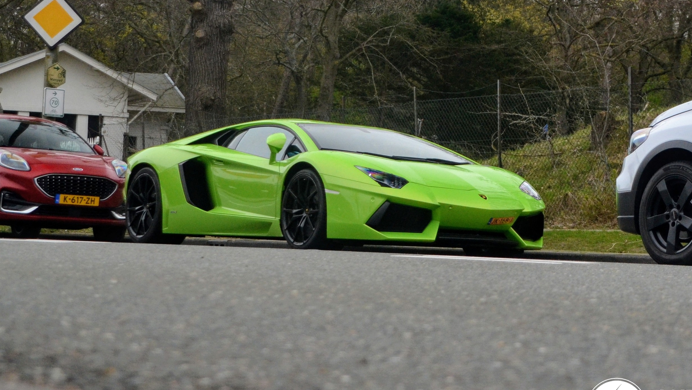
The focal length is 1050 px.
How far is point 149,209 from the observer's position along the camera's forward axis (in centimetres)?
1064

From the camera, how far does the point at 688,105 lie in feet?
25.3

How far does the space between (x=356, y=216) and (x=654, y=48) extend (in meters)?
22.8

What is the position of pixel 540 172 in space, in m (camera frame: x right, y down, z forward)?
(2.72, -0.32, 14.69)

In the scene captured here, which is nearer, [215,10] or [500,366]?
[500,366]

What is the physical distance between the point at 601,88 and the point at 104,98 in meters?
28.0

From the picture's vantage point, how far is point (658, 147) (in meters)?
7.65

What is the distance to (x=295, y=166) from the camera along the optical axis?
353 inches

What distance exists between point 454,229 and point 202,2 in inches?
466

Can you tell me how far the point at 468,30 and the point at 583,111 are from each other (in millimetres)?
21743

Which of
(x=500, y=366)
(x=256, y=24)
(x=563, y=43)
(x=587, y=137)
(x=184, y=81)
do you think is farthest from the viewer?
(x=184, y=81)

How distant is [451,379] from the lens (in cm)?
281

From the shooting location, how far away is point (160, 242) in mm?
10612

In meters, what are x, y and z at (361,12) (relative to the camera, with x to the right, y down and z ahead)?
(0.51, -5.82, 33.27)

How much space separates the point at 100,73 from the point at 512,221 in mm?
32650

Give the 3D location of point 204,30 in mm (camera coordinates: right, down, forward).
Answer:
(-2602, -3010, 19156)

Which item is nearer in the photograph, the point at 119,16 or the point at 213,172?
the point at 213,172

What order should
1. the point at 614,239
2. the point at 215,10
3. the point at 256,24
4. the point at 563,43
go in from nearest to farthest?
the point at 614,239 < the point at 215,10 < the point at 563,43 < the point at 256,24

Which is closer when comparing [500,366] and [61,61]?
[500,366]

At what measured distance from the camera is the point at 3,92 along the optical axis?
3720cm

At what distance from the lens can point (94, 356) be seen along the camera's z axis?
3103mm

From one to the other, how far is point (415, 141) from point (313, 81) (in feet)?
115

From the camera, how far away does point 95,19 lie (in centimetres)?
4147
